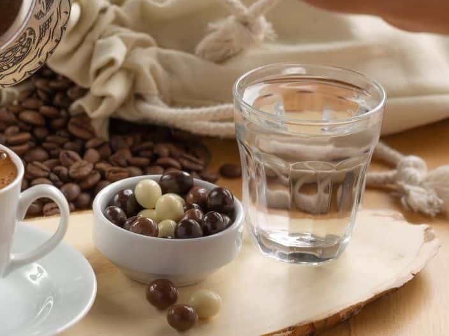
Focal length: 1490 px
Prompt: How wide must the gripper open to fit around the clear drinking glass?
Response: Around 0.058 m, I'd say.

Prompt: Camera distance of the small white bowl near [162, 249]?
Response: It's 0.625 m away.

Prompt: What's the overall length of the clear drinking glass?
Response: I make the clear drinking glass about 0.088 m.

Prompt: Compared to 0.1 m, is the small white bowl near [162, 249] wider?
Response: no

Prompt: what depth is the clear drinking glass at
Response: 0.656 m from the camera.

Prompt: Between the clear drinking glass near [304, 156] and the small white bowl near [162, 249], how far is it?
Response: About 0.081 m.

